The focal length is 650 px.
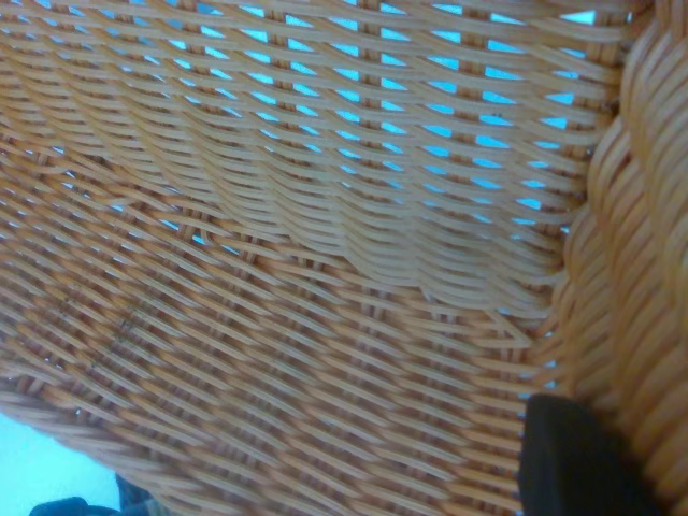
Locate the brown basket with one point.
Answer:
(302, 268)

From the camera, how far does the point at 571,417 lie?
0.11m

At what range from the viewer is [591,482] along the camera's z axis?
8.9cm

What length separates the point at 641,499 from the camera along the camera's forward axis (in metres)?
0.09

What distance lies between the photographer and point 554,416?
4.34 inches
